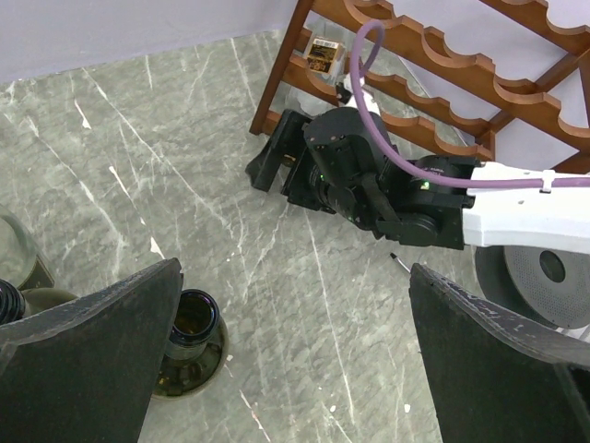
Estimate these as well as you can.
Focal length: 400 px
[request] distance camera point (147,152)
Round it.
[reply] about 55 cm
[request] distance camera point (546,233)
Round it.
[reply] about 31 cm
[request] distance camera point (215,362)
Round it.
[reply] about 29 cm
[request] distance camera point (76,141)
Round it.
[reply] about 52 cm
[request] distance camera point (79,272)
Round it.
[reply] about 46 cm
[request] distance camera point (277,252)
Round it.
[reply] about 55 cm
